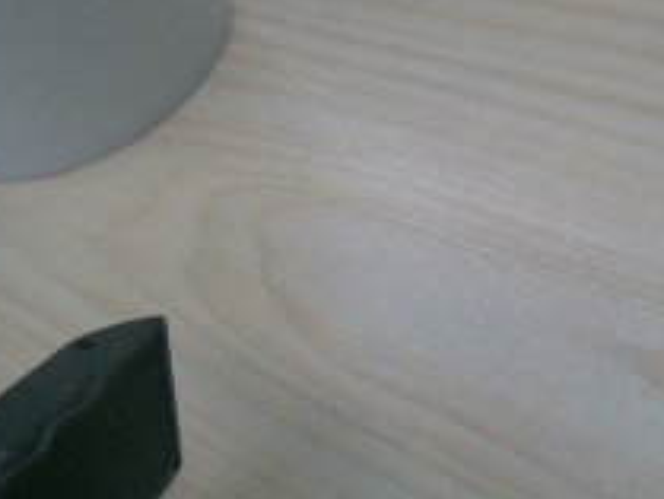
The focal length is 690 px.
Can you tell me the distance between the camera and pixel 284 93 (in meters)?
0.15

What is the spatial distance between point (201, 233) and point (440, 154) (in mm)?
49

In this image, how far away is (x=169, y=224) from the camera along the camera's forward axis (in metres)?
0.14

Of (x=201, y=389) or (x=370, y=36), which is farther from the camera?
(x=370, y=36)

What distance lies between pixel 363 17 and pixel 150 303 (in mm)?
82

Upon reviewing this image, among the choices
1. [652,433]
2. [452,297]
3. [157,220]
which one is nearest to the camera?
[652,433]

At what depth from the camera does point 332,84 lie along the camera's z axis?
0.503ft

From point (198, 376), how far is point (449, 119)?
0.07m

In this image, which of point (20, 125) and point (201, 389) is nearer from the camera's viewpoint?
point (201, 389)

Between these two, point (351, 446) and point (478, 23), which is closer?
point (351, 446)

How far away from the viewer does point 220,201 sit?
14.1cm

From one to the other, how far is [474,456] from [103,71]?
100mm

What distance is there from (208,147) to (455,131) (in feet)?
0.17

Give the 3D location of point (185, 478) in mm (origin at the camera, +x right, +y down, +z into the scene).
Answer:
(-23, 36, 110)

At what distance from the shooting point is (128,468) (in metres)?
0.08

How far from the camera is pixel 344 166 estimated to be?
0.457ft

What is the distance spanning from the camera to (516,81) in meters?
0.14

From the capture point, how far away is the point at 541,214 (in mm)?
122

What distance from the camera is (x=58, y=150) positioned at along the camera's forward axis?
15.0 centimetres

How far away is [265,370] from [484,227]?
4.6cm

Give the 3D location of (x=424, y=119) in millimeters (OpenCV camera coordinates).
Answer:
(19, -26, 141)

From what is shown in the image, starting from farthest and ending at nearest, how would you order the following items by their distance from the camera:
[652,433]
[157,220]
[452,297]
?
[157,220] > [452,297] > [652,433]

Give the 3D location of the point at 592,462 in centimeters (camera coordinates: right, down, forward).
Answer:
(3.8, 3.1, 9.6)
